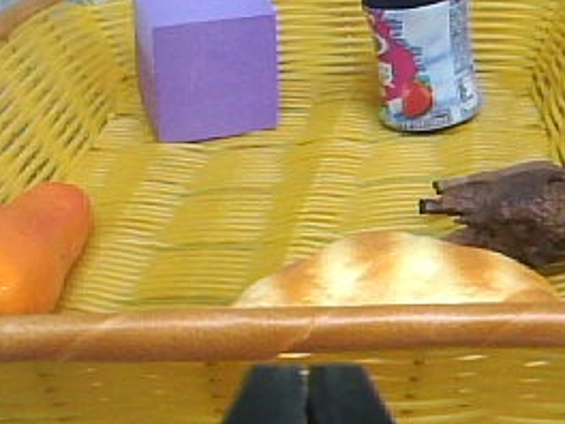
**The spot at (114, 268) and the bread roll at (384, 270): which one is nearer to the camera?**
The closer one is the bread roll at (384, 270).

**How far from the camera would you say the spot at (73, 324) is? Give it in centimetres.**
The camera is 19.7 cm from the spot at (73, 324).

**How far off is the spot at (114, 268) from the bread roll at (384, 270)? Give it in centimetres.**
Around 14.2 cm, point to point.

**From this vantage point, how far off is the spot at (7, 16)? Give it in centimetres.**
46.6 cm from the camera.

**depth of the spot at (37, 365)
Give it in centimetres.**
I'd estimate 20.3 cm.

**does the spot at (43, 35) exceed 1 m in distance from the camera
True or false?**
false

